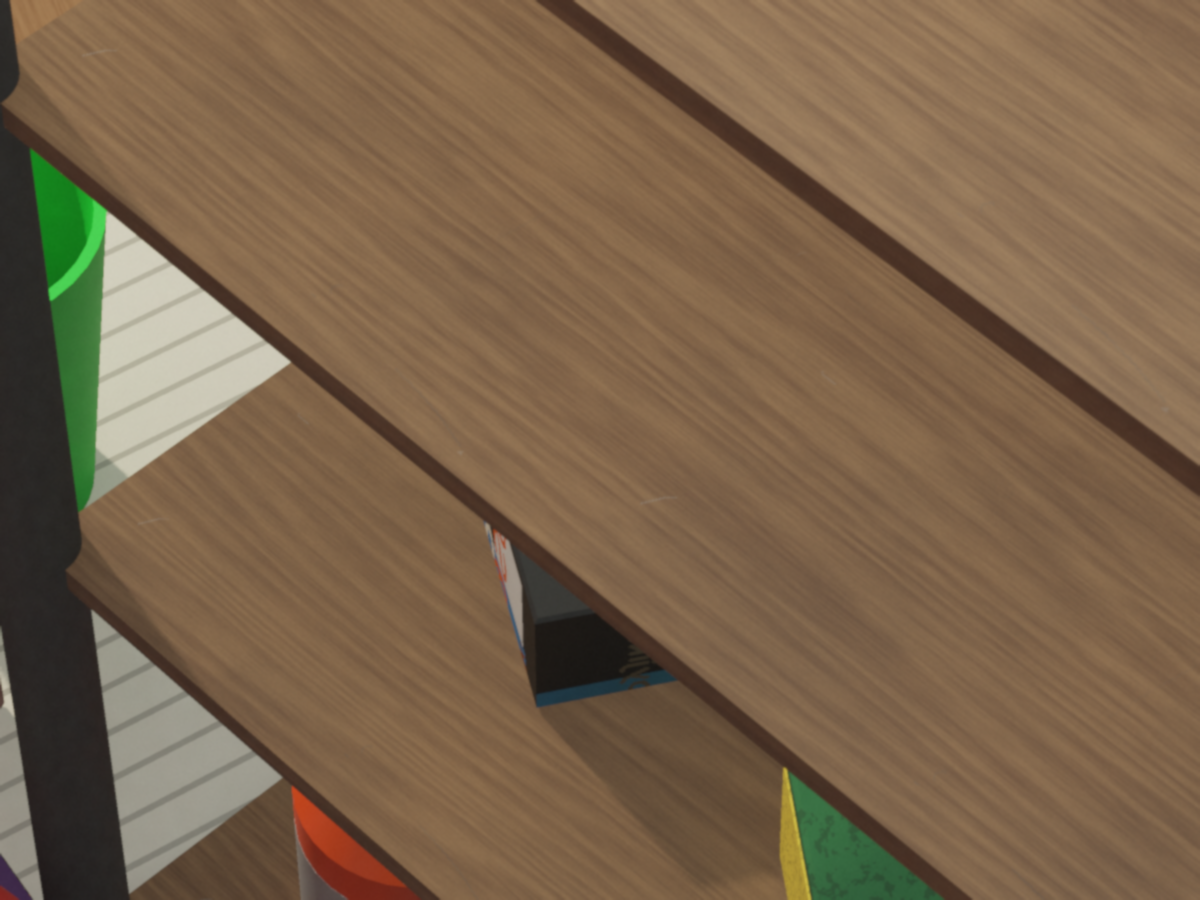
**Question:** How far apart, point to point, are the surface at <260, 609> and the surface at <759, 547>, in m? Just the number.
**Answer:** 0.196

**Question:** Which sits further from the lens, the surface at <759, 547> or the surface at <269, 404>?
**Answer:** surface at <269, 404>

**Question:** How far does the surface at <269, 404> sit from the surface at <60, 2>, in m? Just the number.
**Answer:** 1.556

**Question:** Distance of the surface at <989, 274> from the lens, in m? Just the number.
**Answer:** 0.720

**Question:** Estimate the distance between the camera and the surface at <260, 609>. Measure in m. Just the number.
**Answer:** 1.037

